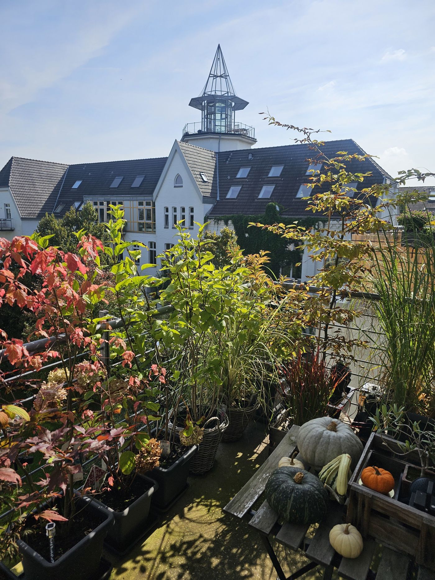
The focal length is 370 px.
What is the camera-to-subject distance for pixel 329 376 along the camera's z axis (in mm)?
2447

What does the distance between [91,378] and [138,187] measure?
2288cm

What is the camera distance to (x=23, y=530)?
1517 mm

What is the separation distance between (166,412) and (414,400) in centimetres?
139

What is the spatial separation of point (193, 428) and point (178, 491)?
40cm

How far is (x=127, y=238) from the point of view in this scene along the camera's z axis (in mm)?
23266

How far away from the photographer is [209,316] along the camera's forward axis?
209cm

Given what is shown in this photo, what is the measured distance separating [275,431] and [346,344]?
805 mm

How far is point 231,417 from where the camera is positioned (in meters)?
2.68

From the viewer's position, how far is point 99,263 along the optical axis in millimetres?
1551

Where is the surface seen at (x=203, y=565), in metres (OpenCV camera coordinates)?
(-0.07, 1.32, 1.75)

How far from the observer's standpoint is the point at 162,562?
69.4 inches

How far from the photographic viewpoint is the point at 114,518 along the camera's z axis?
5.57 feet

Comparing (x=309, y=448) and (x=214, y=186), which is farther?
(x=214, y=186)

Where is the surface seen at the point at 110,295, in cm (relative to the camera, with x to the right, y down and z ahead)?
(-196, 10, 670)

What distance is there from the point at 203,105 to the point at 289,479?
103 ft

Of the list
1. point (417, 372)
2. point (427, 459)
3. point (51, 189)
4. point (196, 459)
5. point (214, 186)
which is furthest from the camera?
point (51, 189)

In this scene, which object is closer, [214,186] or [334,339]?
[334,339]

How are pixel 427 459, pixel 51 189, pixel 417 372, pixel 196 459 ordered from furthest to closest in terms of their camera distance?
pixel 51 189 > pixel 196 459 > pixel 417 372 > pixel 427 459

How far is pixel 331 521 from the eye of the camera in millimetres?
1615

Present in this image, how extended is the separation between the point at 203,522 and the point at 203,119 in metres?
30.8

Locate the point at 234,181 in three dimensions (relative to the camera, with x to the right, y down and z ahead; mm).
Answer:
(910, -5843, 19734)

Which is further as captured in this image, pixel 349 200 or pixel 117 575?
pixel 349 200
